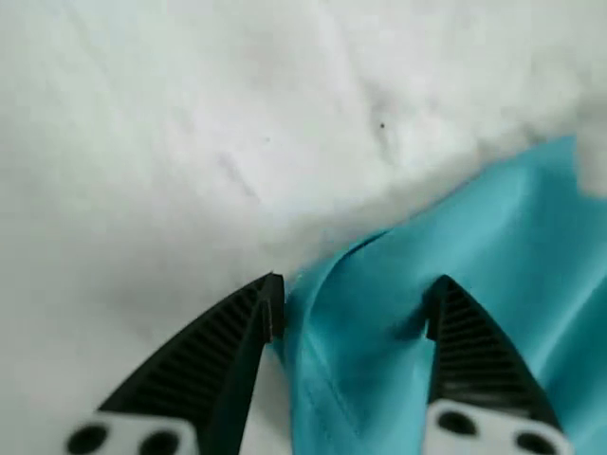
**Question:** Say the depth of the surface at (110, 318). (Unit: inches) Leave out the unit.
**Answer:** 6

**Question:** Roughly how far is the surface at (532, 159) from the surface at (325, 22) in the actual scene (inches)? Leave out the unit.
**Answer:** 3

**Question:** Would the surface at (403, 27) be more than 10 inches from the camera in this shot? (Y/N)
**Answer:** N

